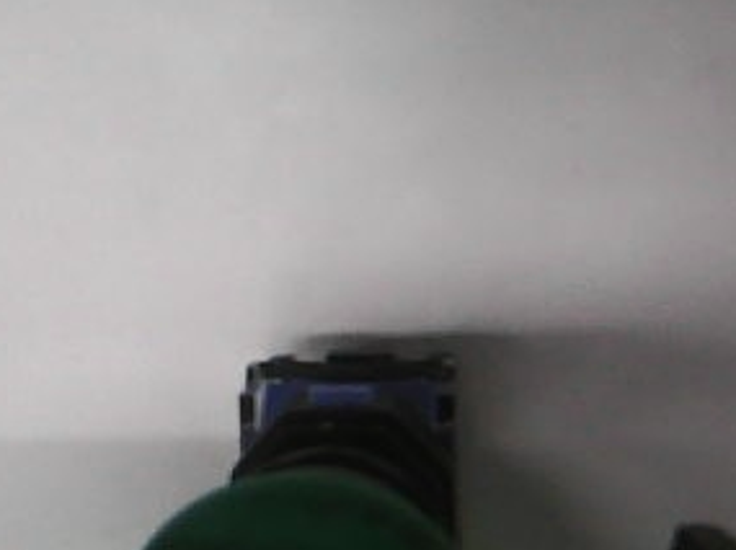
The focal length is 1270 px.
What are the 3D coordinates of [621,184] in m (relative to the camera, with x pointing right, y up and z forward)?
(0.038, 0.013, 0.191)

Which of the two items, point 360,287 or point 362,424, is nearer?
point 362,424

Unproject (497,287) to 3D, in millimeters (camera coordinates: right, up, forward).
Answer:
(20, -2, 193)

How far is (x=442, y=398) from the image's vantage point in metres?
0.180

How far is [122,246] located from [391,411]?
5.6 centimetres

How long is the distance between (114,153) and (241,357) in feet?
0.121

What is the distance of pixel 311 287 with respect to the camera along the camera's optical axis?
195 mm

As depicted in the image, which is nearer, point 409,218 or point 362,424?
point 362,424

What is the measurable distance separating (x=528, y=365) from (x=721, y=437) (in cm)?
3.1

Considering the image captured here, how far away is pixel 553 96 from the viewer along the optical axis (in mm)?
190

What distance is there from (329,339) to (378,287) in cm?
1.1

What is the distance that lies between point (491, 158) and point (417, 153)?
0.011 meters

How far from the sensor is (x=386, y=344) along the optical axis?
195 mm

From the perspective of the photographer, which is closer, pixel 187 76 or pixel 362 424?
pixel 362 424

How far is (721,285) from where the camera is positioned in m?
0.191

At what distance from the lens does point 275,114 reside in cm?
19.3

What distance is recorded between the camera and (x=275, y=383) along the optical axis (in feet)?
0.562

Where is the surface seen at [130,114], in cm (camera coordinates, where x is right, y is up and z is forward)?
(-3.6, 2.5, 19.4)

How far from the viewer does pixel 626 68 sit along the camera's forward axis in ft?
0.619

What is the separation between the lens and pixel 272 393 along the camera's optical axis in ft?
0.559

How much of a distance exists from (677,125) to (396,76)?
0.138 ft
